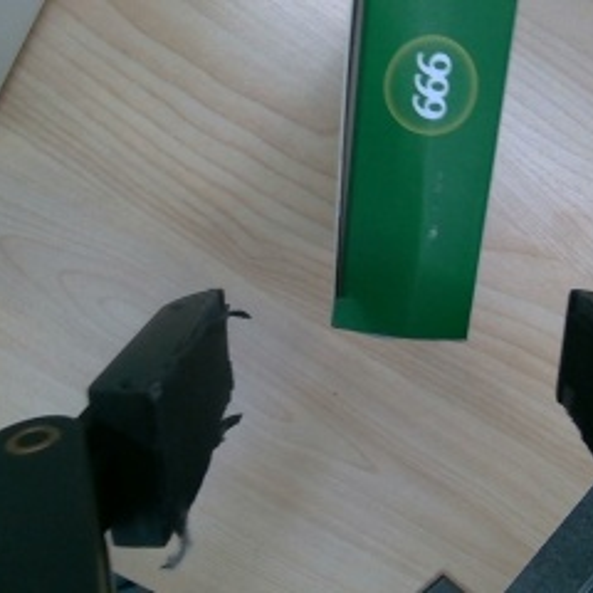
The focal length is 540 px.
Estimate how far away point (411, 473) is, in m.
0.27
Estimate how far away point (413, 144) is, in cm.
9.6
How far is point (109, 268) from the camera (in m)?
0.24
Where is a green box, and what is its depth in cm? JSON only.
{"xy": [431, 43], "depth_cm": 9.3}
